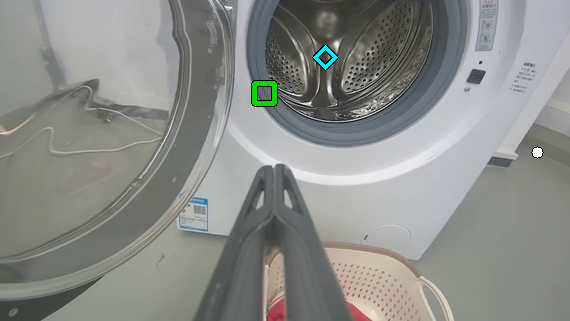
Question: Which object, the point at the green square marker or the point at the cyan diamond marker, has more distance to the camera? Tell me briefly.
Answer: the point at the cyan diamond marker

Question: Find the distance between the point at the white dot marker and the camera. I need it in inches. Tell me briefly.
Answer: 54.4 inches or so.

